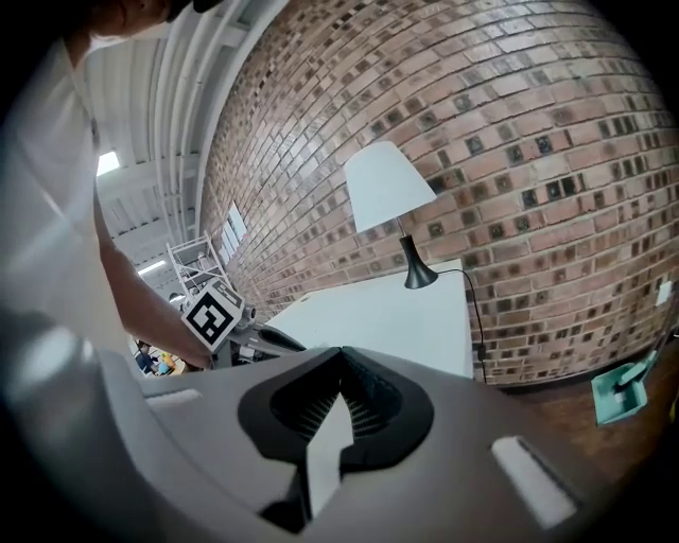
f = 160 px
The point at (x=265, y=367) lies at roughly 0.07 meters from the camera.
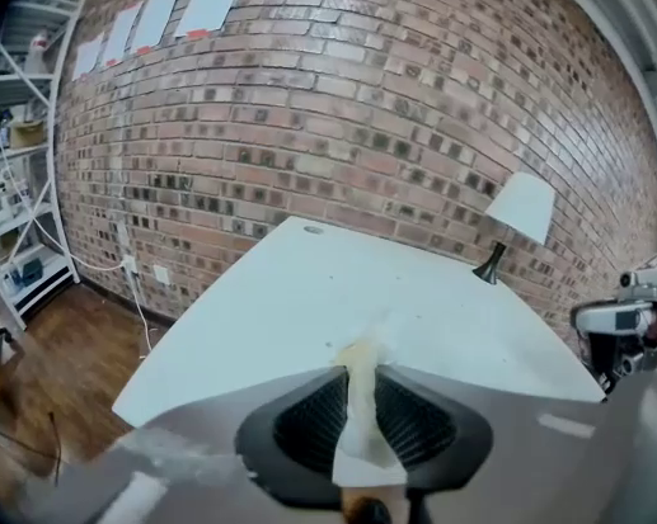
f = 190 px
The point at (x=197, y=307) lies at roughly 0.21 meters from the camera.
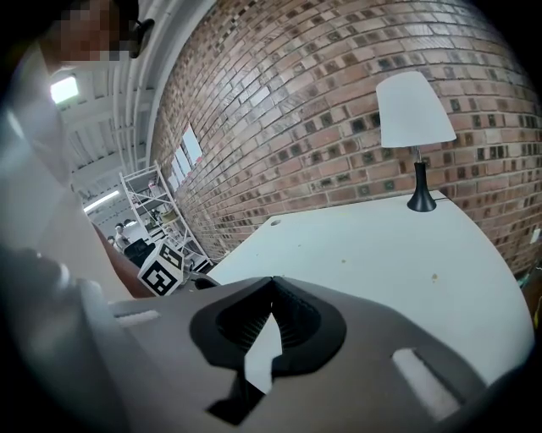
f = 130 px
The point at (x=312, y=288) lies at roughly 0.08 meters from the camera.
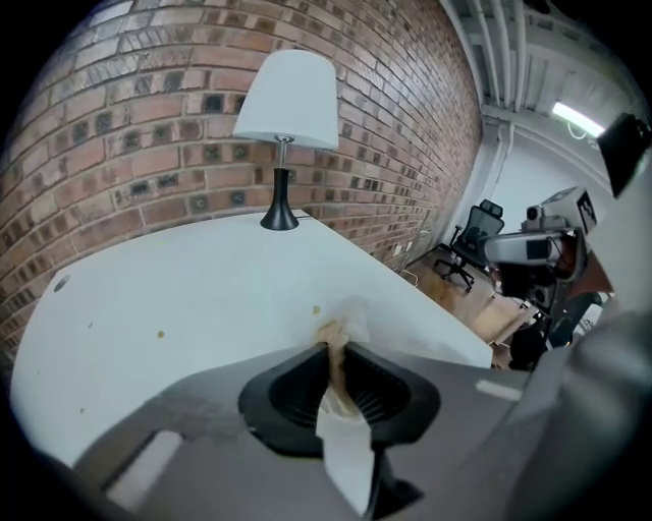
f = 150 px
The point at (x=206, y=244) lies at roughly 0.25 meters from the camera.
